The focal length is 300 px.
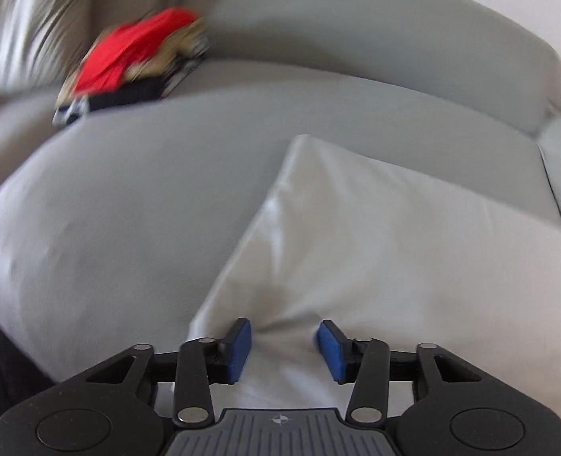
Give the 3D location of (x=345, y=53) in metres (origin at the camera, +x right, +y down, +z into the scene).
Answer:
(0.129, -0.361, 0.519)

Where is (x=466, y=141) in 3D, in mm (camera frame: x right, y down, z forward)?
(283, -139, 376)

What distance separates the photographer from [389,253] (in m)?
0.216

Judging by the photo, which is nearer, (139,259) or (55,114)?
(139,259)

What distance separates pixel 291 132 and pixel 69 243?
265mm

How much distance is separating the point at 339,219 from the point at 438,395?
183 mm

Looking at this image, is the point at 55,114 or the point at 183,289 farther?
the point at 55,114

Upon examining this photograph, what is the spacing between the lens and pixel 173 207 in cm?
24.3

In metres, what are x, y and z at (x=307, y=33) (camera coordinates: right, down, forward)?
(0.054, -0.410, 0.521)

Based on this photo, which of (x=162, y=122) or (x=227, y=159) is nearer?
(x=227, y=159)

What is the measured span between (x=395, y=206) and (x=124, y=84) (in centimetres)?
44.1

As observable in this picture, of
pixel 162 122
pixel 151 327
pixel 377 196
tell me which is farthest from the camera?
pixel 162 122

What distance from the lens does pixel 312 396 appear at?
0.134 m

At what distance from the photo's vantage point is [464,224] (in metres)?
0.251

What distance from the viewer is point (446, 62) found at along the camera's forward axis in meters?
0.456

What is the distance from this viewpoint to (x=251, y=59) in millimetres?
570

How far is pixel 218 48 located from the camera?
0.585 meters

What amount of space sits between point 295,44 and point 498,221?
1.687ft

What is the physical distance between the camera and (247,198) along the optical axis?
0.255 meters

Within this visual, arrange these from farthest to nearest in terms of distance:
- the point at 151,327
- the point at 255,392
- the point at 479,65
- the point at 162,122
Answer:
the point at 479,65 > the point at 162,122 > the point at 151,327 > the point at 255,392

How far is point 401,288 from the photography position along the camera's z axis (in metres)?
0.195

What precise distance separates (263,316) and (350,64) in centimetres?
54.8

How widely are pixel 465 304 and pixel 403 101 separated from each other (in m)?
0.379
